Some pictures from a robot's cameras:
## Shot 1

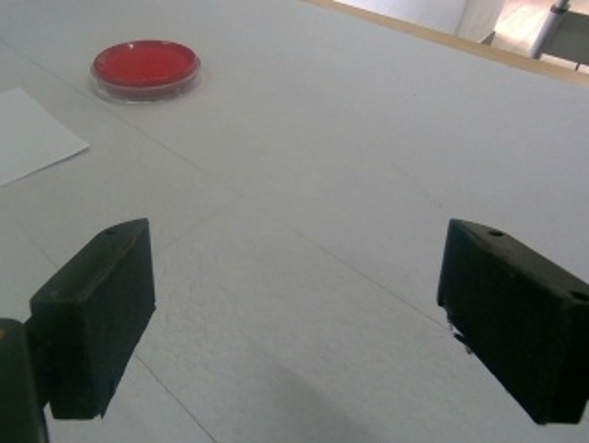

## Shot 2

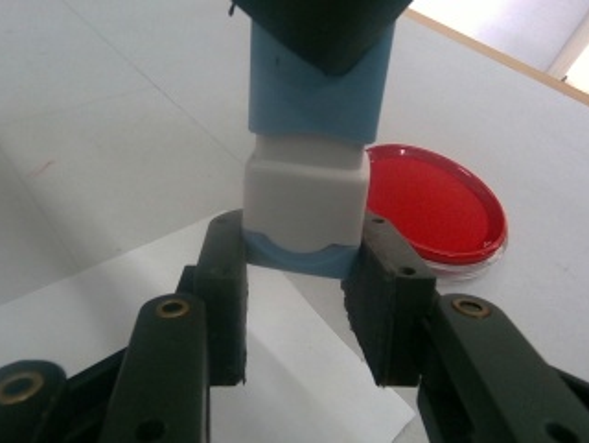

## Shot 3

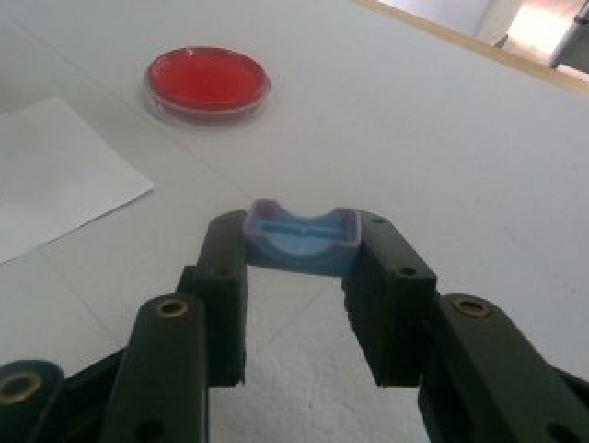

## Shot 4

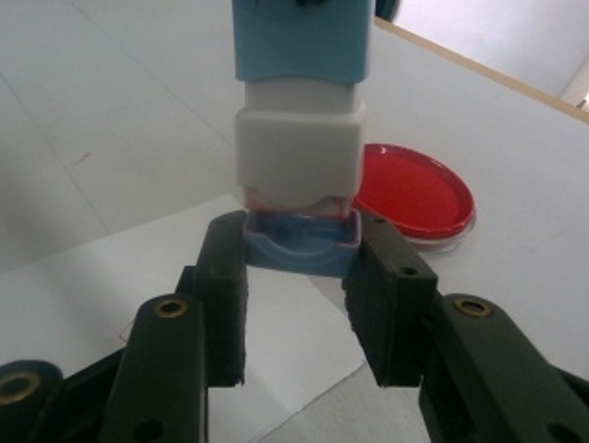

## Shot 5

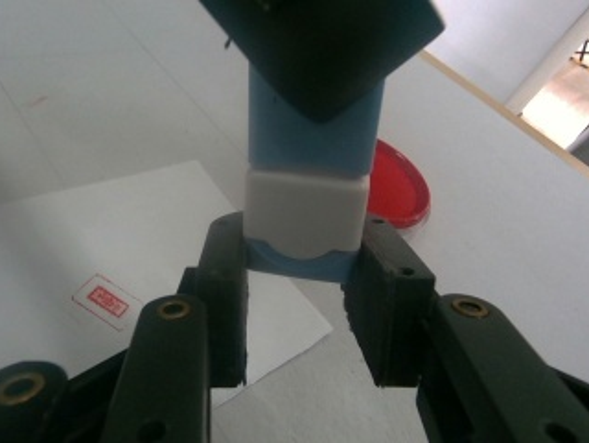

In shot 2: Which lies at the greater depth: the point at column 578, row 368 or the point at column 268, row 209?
The point at column 578, row 368 is the farther one.

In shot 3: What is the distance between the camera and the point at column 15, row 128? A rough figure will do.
21 cm or so.

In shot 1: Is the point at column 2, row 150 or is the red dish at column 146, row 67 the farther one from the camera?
It's the red dish at column 146, row 67.

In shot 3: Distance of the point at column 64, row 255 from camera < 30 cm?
yes

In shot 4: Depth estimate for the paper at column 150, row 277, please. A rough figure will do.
The camera is 16 cm from the paper at column 150, row 277.

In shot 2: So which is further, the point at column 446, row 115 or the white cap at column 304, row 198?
The farther one is the point at column 446, row 115.

